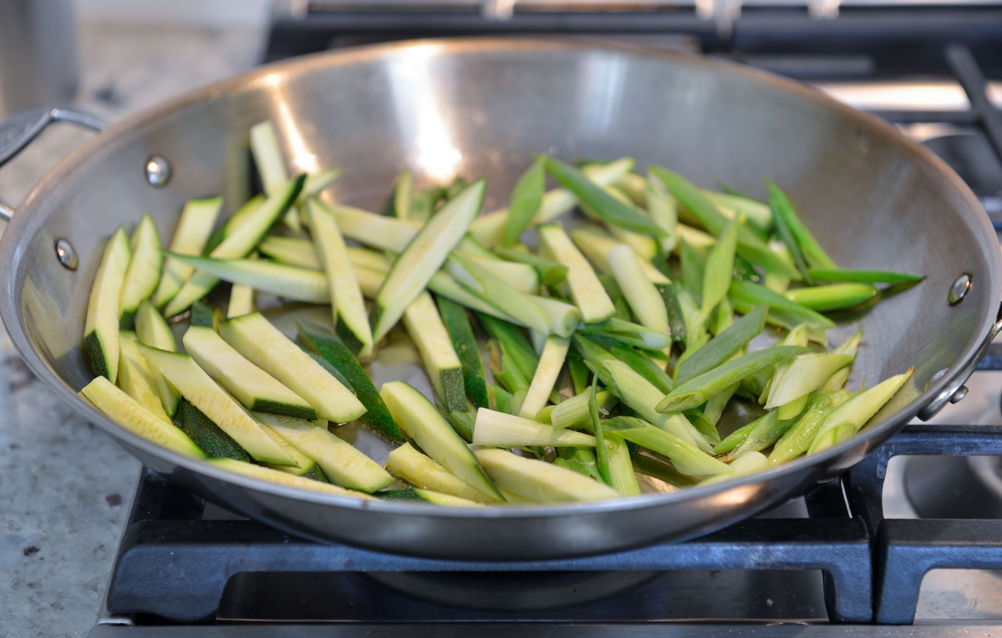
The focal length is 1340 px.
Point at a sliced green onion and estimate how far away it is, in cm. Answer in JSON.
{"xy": [723, 378], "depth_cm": 43.3}
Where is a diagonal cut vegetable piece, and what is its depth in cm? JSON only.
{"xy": [425, 256], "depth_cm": 49.5}
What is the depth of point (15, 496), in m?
0.432
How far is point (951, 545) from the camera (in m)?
0.380
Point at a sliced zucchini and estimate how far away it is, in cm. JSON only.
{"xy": [283, 479], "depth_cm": 39.4}
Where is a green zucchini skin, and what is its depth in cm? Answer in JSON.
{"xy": [350, 376], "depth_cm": 45.2}
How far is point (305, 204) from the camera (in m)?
0.528
